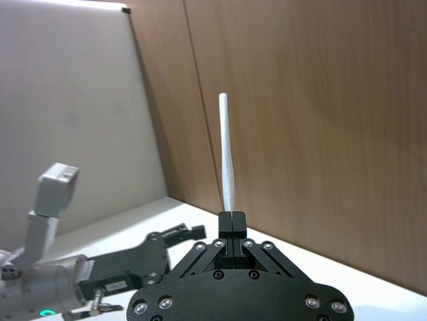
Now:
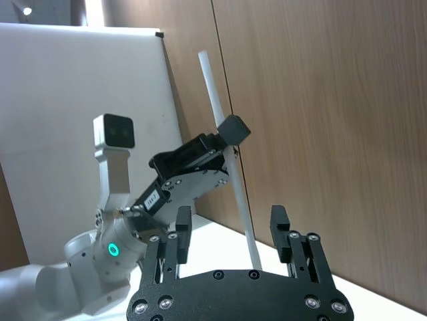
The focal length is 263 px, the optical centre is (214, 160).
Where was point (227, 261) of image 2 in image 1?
hidden
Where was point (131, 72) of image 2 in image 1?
[96, 49]
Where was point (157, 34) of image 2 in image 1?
[123, 10]
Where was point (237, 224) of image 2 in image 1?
[207, 204]
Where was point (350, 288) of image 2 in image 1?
[311, 257]
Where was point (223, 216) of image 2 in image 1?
[194, 197]
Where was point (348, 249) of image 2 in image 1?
[309, 221]
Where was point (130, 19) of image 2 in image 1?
out of view
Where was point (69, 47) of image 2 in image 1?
out of view
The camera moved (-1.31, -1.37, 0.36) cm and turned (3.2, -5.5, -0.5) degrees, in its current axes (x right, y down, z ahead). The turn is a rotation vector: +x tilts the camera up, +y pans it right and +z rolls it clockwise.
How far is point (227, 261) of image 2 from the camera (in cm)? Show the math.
Match in image 1: hidden, so can't triangulate
Depth by eye ≈ 61.1 cm
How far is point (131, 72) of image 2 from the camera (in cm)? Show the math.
Match in image 1: (96, 49)
Lens distortion: small
With the camera's turn undone = (96, 49) rotated by (-3.2, 5.5, 0.5) degrees = (128, 69)
Parallax in x = 128 − 131 = -3 px, too small to triangulate
Depth by eye ≈ 88.8 cm
